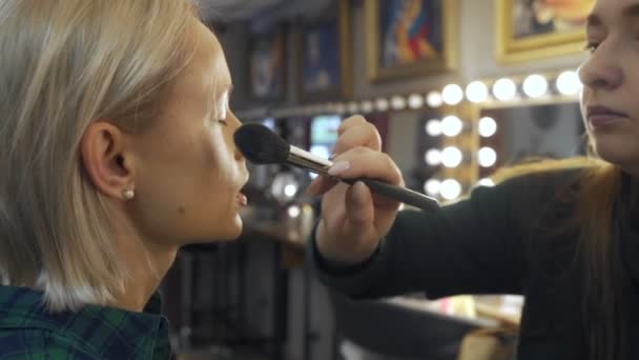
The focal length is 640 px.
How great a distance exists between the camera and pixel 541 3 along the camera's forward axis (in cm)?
151

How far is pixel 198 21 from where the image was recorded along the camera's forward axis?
52 centimetres

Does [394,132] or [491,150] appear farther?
[394,132]

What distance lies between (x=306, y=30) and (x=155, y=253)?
2.25 meters

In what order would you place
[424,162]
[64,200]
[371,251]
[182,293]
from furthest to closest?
[182,293]
[424,162]
[371,251]
[64,200]

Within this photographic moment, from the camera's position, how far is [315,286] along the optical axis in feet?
8.46

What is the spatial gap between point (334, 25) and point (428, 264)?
73.1 inches

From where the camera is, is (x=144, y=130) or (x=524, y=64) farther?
(x=524, y=64)

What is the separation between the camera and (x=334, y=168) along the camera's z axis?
55 cm

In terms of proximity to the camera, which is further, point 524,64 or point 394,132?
point 394,132

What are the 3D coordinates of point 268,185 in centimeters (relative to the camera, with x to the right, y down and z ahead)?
(-22, 2, 275)

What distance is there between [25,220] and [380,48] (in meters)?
1.74

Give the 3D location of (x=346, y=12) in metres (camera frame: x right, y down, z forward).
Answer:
(0.10, -0.61, 2.33)

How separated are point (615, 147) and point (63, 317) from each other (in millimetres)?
459

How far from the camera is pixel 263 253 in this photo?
3047mm

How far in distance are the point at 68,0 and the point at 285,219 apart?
2.25m

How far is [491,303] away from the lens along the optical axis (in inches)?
54.6

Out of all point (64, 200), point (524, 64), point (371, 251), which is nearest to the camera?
point (64, 200)

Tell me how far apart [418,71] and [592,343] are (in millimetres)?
1392

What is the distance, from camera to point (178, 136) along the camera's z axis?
1.58ft

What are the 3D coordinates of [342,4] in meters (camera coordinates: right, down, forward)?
(0.08, -0.64, 2.34)

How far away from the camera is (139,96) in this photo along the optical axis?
454 mm

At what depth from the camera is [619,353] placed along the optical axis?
0.59 meters
